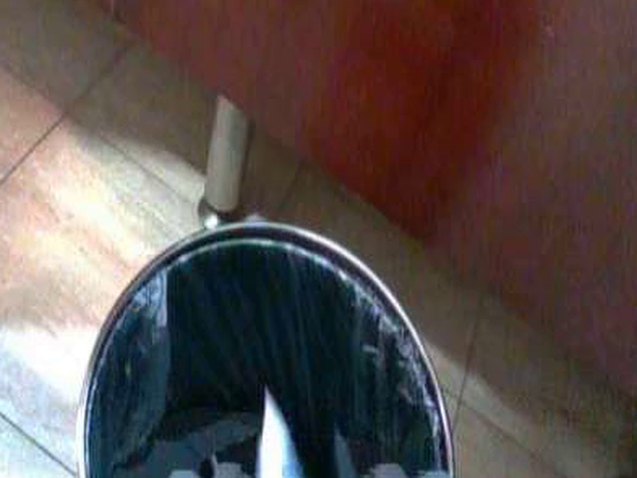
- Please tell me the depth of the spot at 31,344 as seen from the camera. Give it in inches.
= 21.6
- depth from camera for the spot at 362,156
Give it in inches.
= 19.6
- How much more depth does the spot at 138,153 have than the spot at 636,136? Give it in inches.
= 12.4
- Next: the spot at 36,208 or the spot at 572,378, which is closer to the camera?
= spot at 36,208
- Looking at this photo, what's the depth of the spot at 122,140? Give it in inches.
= 28.0
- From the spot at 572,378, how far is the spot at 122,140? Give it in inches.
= 26.2
